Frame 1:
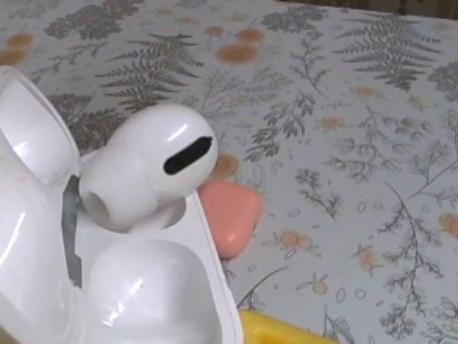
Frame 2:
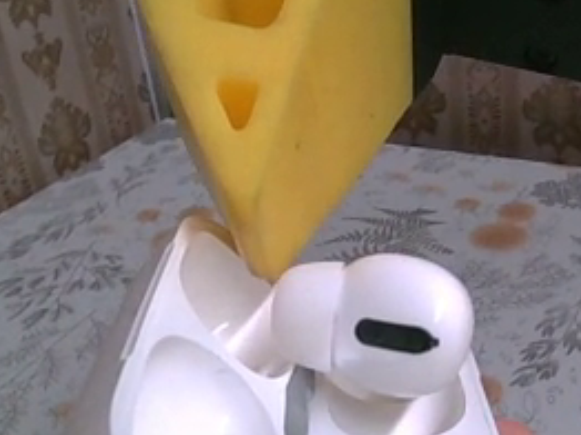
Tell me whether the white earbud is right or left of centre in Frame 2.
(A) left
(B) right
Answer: B
